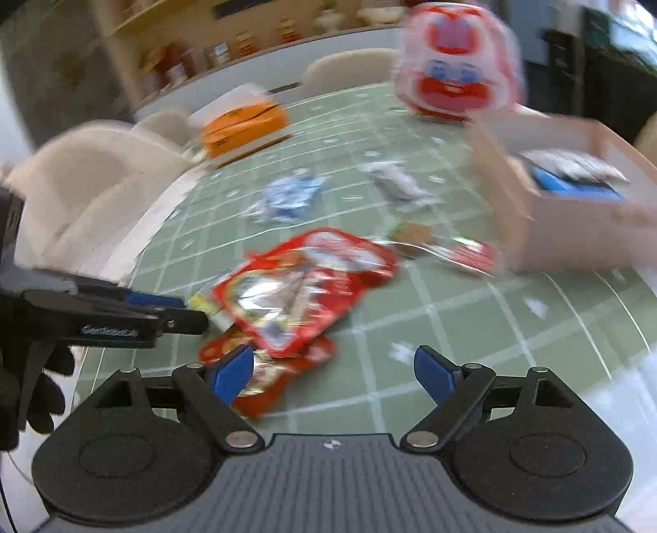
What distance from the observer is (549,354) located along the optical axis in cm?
15.2

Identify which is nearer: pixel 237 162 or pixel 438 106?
pixel 438 106

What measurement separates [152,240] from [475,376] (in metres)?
0.420

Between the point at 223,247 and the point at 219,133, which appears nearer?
the point at 223,247

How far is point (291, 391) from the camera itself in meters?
0.181

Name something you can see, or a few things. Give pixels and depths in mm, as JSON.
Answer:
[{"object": "orange-red pouch", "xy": [263, 369], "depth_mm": 174}, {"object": "red packet", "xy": [303, 282], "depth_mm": 214}]

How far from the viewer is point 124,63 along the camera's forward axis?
3.233 feet

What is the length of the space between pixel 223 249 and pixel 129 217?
1.087ft

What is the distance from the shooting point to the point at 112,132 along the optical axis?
1.361ft

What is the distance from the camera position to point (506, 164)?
0.646 ft

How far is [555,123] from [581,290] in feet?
0.762

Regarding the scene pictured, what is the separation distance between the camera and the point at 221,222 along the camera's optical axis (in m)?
0.350

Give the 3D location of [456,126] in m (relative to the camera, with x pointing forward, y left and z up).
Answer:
(0.416, -0.198, 0.240)

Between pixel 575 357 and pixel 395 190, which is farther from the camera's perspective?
pixel 395 190

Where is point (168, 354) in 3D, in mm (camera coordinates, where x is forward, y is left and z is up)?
(222, 135, -64)

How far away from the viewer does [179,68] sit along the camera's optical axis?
3.717ft

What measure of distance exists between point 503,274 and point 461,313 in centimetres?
5.1

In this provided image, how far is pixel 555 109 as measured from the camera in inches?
58.77
